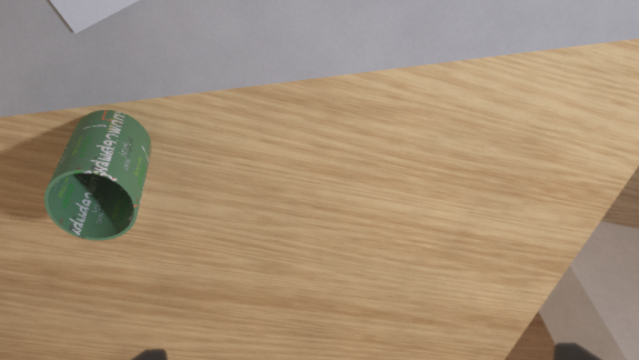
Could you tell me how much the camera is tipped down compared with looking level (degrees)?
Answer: 56
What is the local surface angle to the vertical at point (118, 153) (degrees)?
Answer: 0
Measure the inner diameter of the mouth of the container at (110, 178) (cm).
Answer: 5.0
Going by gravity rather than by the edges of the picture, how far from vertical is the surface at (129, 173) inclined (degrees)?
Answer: 0
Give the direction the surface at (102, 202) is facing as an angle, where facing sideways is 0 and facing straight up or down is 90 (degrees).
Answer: 0
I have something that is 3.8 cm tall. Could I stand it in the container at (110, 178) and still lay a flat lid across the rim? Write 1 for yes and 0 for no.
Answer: 1
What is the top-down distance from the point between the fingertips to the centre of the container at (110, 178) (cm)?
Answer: 18.3
